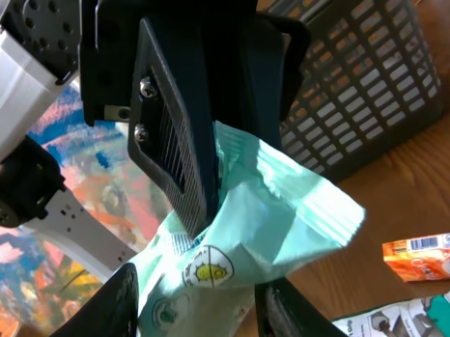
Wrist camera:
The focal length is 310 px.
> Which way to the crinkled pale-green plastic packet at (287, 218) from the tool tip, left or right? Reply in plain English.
The crinkled pale-green plastic packet at (287, 218) lies to the gripper's right.
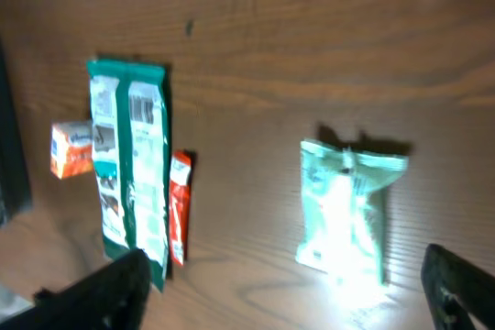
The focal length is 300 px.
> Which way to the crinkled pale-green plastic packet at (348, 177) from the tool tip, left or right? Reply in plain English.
The crinkled pale-green plastic packet at (348, 177) lies to the gripper's right.
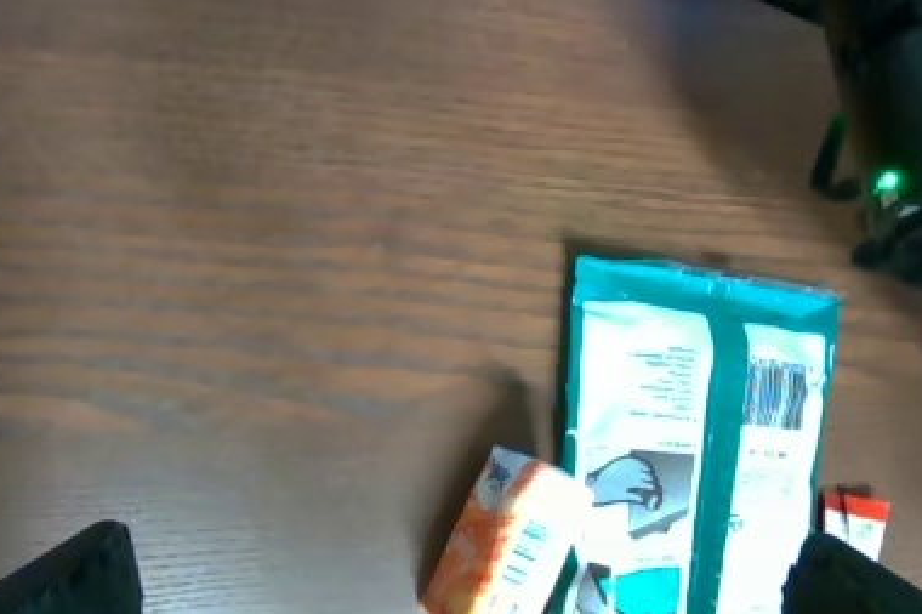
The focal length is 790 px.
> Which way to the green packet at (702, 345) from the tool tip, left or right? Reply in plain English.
The green packet at (702, 345) lies to the gripper's right.
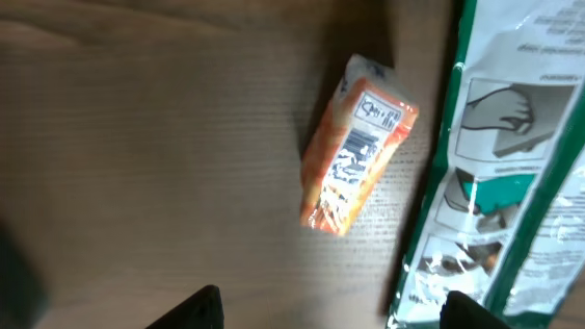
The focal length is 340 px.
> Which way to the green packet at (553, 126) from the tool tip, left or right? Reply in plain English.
The green packet at (553, 126) lies to the gripper's right.
